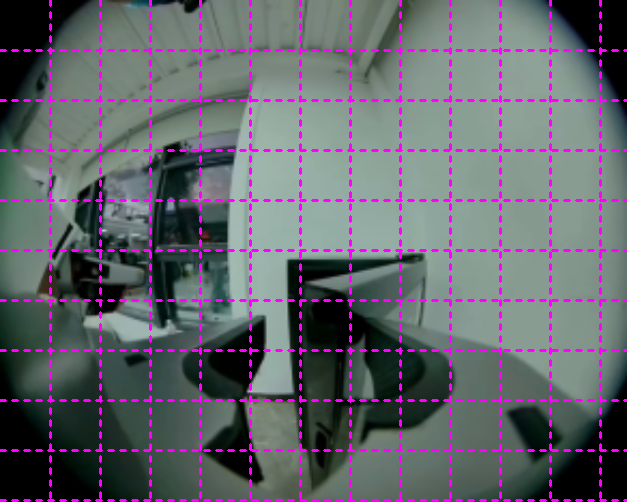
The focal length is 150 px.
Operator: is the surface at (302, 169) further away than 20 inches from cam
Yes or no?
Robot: yes
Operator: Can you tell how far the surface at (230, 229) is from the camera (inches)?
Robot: 29.2 inches
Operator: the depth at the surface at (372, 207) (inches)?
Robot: 32.4 inches
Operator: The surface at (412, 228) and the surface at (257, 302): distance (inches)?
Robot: 37.8 inches
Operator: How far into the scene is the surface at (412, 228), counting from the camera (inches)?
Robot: 29.3 inches
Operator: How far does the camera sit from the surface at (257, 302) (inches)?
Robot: 29.7 inches
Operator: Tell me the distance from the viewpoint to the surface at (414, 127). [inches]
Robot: 24.9 inches
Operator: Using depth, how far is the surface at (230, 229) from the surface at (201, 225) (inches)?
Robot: 20.3 inches
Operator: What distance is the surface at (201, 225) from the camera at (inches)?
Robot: 39.4 inches
